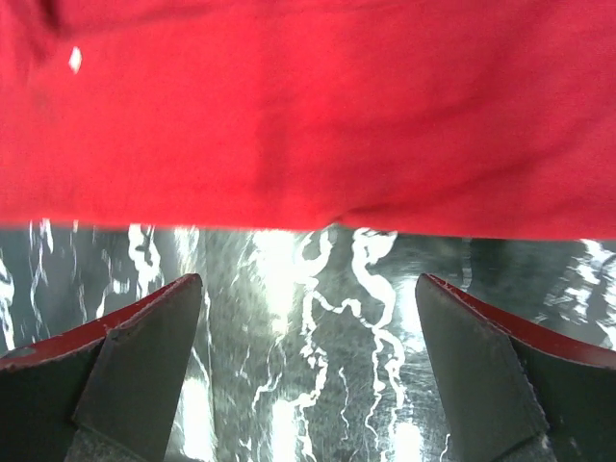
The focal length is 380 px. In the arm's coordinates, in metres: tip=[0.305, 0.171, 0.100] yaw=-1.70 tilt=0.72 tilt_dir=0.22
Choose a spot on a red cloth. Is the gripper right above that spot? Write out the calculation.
Red cloth: at (458, 117)
Going straight down, the gripper lands at: (350, 239)
Offset right in the image ≈ 0.057 m
Offset up in the image ≈ 0.070 m
Image right, in the arm's axes = (cos(yaw), sin(yaw)) = (cos(-1.70), sin(-1.70)) = (-0.129, -0.992)
Image up, in the arm's axes = (-sin(yaw), cos(yaw)) = (0.992, -0.129)
Move = offset right · image right + offset up · image up = 0.057 · (-0.129, -0.992) + 0.070 · (0.992, -0.129) = (0.062, -0.066) m
New position = tip + move = (0.305, 0.171) + (0.062, -0.066) = (0.367, 0.105) m
Distance to move = √(0.062² + (-0.066)²) = 0.091 m
Lined up (within 0.02 m)? 0.091 ≥ 0.02, so no
